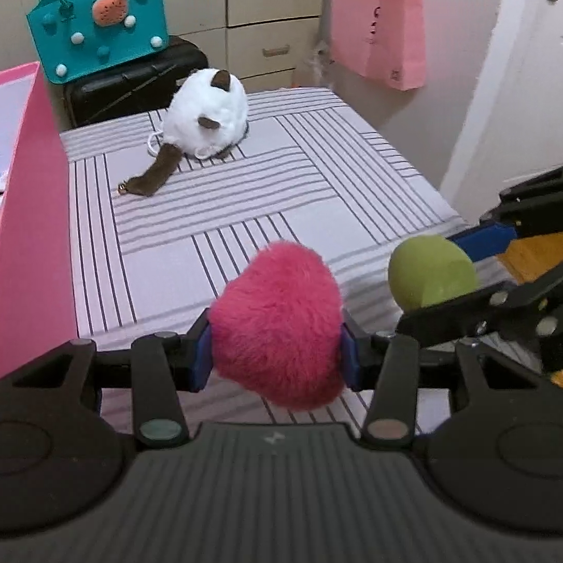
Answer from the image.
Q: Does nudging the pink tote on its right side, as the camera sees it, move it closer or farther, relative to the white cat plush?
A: closer
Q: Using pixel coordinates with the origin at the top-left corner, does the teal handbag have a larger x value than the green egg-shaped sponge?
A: no
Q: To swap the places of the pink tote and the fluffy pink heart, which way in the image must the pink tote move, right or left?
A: left
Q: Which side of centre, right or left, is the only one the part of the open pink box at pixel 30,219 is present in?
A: left
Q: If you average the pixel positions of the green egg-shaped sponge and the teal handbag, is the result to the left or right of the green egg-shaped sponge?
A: left
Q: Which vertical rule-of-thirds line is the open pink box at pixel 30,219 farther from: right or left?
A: right
